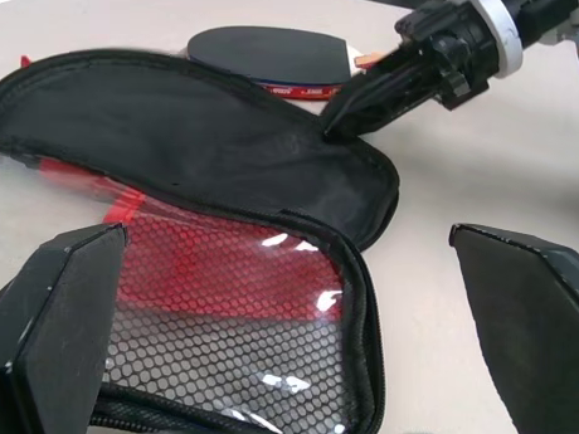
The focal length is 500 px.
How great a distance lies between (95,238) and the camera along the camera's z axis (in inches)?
3.36

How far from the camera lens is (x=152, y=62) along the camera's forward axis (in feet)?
1.326

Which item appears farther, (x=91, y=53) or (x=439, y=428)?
(x=91, y=53)

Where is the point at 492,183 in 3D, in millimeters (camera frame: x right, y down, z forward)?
(133, -23, 340)

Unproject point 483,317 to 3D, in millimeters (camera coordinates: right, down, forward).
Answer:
(35, 18, 94)

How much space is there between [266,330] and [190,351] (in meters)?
0.034

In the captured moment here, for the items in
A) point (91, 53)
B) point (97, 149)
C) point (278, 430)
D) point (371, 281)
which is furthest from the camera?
point (91, 53)

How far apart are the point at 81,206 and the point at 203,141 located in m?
0.094

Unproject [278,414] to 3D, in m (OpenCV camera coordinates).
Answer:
(-0.004, 0.069, 0.178)

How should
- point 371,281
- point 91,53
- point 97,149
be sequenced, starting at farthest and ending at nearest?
1. point 91,53
2. point 97,149
3. point 371,281

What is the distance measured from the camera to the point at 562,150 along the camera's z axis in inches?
15.52

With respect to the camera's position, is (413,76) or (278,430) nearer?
(278,430)

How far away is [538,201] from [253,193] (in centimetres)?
18.4

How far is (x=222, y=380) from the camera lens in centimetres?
18.2

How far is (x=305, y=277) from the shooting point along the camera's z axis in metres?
0.230

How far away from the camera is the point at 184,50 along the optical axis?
47.2 centimetres

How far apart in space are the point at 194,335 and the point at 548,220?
230mm

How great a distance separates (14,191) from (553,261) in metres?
0.261

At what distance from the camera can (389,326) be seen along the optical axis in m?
0.226

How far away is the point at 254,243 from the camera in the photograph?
9.36 inches

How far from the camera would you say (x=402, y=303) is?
23.9cm

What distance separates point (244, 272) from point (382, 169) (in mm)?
136
